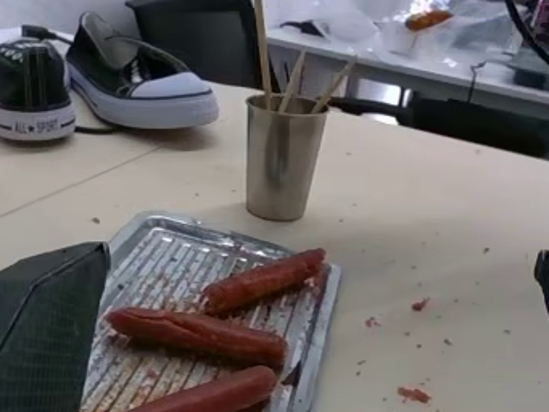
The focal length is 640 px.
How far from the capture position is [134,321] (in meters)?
0.32

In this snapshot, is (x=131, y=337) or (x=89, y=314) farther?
(x=131, y=337)

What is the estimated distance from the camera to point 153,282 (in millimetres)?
377

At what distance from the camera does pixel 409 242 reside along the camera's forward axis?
1.565 ft

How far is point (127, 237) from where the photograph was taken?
1.364 ft

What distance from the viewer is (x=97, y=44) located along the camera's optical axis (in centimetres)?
71.5

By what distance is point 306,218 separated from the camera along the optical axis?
0.51m

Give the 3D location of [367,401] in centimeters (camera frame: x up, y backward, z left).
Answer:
(-9.3, -29.9, -4.4)

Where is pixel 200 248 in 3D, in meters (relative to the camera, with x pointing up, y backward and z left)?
(-0.029, -0.425, 0.050)

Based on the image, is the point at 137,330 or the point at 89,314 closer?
the point at 89,314

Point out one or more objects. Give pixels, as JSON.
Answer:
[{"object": "thin pale wooden skewer", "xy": [263, 42]}]

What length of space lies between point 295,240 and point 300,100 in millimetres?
114

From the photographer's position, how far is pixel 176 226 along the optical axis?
0.44 metres

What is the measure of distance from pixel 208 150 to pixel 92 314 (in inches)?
21.52

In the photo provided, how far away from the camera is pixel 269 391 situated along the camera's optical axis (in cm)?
28.6

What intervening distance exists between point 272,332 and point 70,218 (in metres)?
0.20

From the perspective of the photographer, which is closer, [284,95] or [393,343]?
[393,343]

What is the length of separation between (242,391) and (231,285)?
8.7 centimetres
